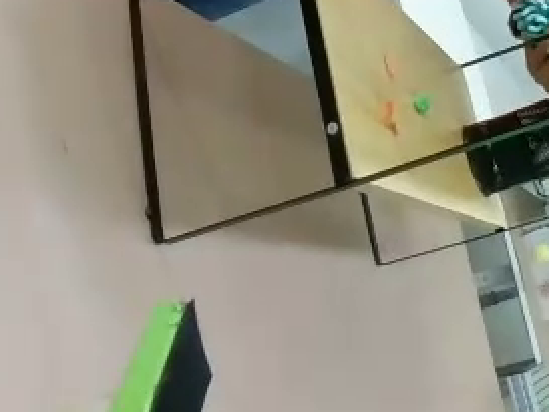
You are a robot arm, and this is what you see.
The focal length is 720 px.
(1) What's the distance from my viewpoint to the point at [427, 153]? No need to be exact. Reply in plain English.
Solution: Measured from the camera, the point at [427, 153] is 23 in away.
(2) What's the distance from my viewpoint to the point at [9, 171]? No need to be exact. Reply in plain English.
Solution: Measured from the camera, the point at [9, 171] is 17 in away.
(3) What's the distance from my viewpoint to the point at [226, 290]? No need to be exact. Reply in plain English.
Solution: Measured from the camera, the point at [226, 290] is 24 in away.
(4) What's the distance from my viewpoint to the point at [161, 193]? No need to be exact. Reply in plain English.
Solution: Measured from the camera, the point at [161, 193] is 22 in away.
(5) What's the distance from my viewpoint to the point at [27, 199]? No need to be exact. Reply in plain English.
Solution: Measured from the camera, the point at [27, 199] is 17 in away.
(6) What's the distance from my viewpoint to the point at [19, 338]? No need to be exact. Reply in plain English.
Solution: Measured from the camera, the point at [19, 338] is 16 in away.
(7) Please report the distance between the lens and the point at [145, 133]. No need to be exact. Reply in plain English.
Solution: In this image, the depth of the point at [145, 133] is roughly 22 in.
